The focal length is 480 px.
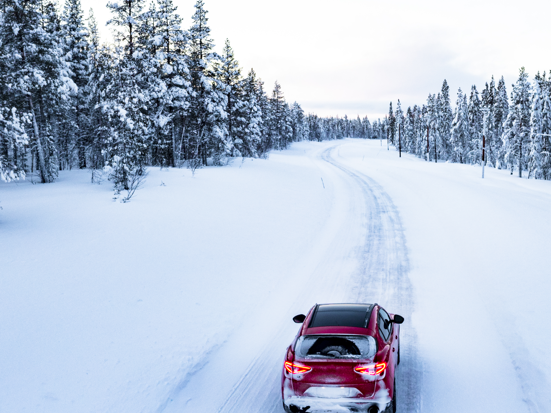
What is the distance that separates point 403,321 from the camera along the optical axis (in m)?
8.30

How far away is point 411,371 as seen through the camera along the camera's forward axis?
845 cm

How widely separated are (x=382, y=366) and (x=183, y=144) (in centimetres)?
4107

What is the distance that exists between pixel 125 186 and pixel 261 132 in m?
49.0

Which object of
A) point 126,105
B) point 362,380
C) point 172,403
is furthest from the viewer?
point 126,105

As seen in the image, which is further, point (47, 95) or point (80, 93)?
point (80, 93)

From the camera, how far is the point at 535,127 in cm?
6022

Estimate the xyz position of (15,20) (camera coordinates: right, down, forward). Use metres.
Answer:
(-16.08, -11.41, 30.75)

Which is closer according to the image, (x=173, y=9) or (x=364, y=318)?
(x=364, y=318)

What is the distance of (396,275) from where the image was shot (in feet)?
47.3

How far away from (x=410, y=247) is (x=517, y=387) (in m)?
10.4

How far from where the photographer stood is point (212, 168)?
42.8m

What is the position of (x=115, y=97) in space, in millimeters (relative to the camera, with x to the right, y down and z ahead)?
(-10058, -6839, 30931)

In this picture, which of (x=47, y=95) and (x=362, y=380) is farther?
(x=47, y=95)

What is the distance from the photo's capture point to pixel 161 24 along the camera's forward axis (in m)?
36.6

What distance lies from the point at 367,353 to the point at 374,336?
371 mm

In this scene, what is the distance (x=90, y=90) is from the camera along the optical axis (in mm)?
44586

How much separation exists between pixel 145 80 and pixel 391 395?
3149 cm

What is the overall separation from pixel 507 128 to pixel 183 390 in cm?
7335

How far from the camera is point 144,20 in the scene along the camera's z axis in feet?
110

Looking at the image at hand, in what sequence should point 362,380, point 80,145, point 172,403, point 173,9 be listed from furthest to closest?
point 80,145
point 173,9
point 172,403
point 362,380

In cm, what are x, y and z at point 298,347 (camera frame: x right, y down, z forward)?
(34, 209, 687)

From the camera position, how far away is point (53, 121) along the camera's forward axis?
4009cm
